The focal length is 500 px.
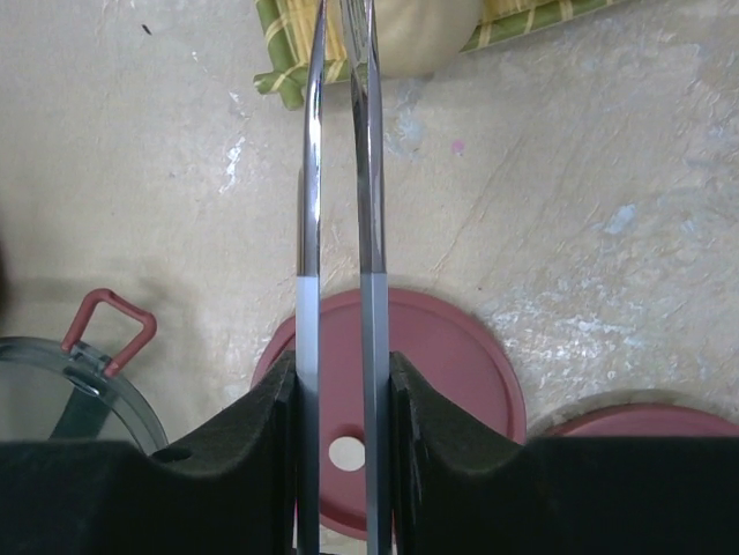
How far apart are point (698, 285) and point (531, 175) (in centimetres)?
9.3

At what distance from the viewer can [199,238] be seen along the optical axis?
264 mm

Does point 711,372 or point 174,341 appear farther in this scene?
point 174,341

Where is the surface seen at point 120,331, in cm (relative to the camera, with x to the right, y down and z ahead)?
(-14.4, 3.1, 28.2)

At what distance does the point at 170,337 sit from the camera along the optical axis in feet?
0.917

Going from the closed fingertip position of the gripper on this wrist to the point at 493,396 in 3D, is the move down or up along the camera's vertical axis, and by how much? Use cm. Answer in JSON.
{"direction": "down", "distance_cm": 3.2}

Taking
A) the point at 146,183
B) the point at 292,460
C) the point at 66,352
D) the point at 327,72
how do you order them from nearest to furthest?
1. the point at 292,460
2. the point at 327,72
3. the point at 66,352
4. the point at 146,183

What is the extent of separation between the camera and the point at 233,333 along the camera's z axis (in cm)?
27.4

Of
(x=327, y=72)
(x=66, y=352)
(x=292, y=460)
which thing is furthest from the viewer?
(x=66, y=352)

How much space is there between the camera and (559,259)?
0.243 m

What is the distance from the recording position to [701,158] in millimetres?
225

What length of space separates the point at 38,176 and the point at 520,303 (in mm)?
266

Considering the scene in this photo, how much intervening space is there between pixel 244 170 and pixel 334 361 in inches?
4.30

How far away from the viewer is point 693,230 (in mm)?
232

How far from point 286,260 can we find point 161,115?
0.098 meters

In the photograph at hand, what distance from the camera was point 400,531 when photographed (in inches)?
4.05

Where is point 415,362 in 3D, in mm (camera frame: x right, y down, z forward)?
(23, 44, 261)

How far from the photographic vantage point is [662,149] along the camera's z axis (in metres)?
0.227

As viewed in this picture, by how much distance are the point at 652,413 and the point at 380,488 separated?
0.625ft

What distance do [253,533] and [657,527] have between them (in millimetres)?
50

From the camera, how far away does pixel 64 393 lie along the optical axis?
11.51 inches

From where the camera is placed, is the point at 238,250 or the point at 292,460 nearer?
the point at 292,460

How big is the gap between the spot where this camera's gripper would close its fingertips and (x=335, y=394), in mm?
128

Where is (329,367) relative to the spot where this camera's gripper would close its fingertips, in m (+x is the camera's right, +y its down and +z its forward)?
(-0.014, 0.020, 0.120)

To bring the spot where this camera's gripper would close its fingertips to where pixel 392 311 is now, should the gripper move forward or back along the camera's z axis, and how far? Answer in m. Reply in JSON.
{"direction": "forward", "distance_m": 0.109}

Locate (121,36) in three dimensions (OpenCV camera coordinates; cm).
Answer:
(-12.4, -12.0, 24.5)

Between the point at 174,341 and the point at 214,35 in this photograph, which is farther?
the point at 174,341
